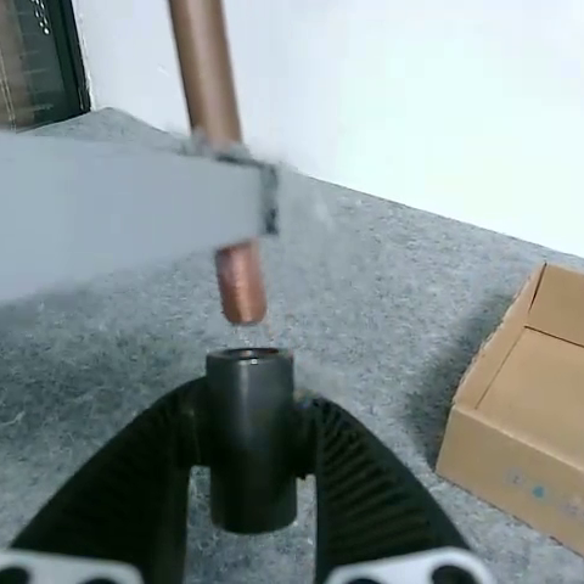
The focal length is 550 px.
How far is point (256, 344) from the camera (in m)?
0.363
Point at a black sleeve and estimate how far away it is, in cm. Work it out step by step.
Position in the image: (247, 456)
Edges: (213, 442), (297, 438)
Apparent size = sqrt((297 - 213)^2 + (442 - 438)^2) = 84 px
Physical size ≈ 1.7 cm
Depth = focal length * physical size / apparent size = 550 * 1.7 / 84 = 11.1 cm
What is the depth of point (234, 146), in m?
0.105
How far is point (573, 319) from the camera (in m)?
0.354
